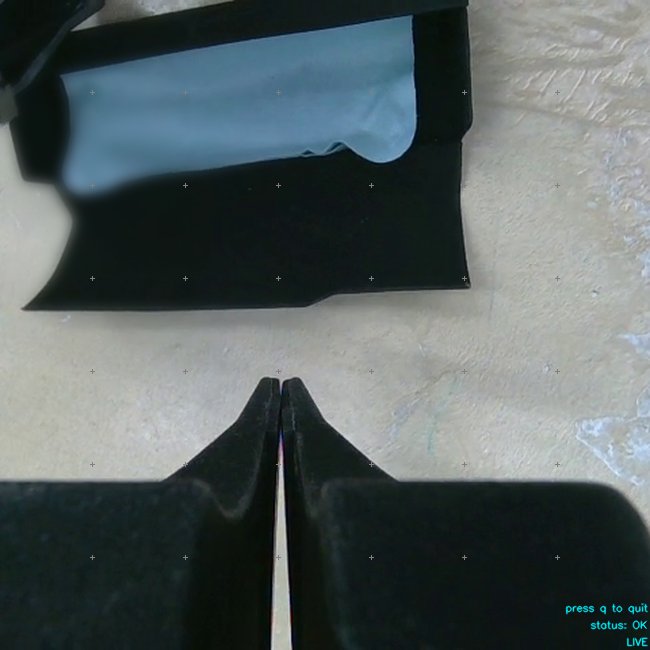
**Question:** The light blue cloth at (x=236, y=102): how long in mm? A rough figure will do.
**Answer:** 141

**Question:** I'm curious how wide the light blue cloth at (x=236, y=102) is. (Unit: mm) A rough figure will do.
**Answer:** 44

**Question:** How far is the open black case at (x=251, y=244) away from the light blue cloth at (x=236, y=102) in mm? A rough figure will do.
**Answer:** 56

